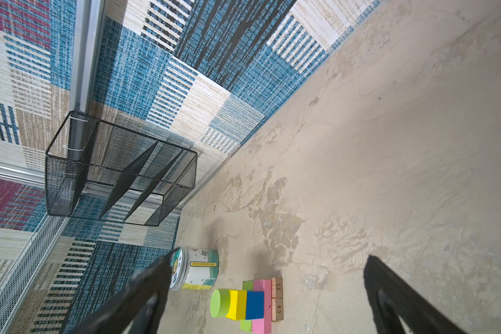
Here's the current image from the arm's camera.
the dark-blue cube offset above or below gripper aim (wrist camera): Down: 20.1 cm.
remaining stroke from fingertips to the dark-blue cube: 9.9 cm.
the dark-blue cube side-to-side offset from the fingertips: Left: 1.7 cm.
